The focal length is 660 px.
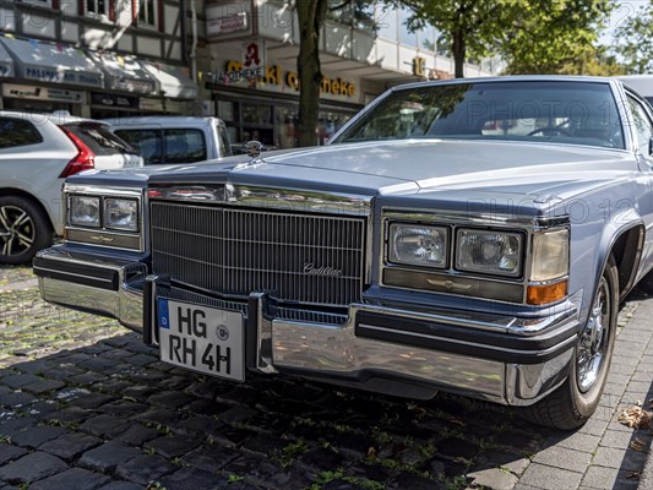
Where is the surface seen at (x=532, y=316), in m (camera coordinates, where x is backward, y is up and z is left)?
(-2.33, -0.25, -0.73)

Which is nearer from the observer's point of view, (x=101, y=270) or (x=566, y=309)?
(x=566, y=309)

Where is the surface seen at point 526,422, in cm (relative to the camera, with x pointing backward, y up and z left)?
(-333, -89, -101)

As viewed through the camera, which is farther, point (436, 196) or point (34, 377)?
point (34, 377)

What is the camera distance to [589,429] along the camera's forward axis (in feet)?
10.6

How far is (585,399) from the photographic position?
316 cm

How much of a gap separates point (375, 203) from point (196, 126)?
23.2ft

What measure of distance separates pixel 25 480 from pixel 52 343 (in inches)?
81.0

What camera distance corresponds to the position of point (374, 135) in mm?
4474

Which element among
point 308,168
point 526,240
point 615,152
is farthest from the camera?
point 615,152

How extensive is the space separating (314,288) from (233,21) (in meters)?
16.6

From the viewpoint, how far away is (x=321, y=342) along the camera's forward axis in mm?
2554

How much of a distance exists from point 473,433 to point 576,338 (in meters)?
0.90

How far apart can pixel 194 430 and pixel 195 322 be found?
0.65 m

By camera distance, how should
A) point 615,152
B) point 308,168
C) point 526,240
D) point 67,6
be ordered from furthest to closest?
point 67,6 > point 615,152 > point 308,168 > point 526,240

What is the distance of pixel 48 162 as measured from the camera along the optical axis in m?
7.64

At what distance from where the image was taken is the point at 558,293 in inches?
96.3

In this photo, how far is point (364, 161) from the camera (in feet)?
10.3

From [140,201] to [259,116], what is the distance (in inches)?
733

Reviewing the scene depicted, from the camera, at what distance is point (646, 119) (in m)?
5.22

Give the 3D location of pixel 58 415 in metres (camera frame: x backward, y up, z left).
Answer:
(-3.38, -0.86, 1.35)

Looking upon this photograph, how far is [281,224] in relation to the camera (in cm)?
277

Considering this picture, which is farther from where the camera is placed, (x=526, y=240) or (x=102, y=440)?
(x=102, y=440)
